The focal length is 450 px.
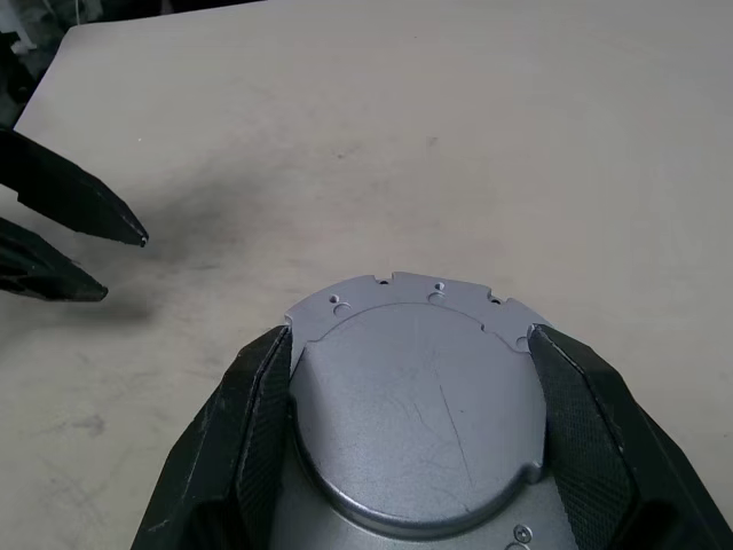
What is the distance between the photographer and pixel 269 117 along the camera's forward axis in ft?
0.925

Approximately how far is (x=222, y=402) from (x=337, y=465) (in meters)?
0.025

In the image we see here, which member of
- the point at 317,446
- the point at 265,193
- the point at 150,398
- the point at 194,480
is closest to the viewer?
the point at 194,480

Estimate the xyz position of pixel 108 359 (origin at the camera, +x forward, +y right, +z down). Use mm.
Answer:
(154, -86, 28)

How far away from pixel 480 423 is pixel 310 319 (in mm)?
47

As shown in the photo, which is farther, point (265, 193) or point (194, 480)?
point (265, 193)

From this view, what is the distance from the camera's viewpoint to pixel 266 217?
0.207 meters

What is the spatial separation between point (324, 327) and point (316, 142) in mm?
168

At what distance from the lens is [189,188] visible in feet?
0.760

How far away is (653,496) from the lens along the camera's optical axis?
0.060m

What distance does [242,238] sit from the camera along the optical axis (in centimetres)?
19.6

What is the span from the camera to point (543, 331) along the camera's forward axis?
0.324ft

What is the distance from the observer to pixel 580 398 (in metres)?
0.080

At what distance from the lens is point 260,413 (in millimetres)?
77

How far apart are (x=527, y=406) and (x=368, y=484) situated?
1.43 inches

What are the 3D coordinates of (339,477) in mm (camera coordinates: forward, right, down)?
(82, -4, 37)

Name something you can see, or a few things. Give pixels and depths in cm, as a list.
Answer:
- lid (417, 414): 9.0 cm

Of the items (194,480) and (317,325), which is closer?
(194,480)
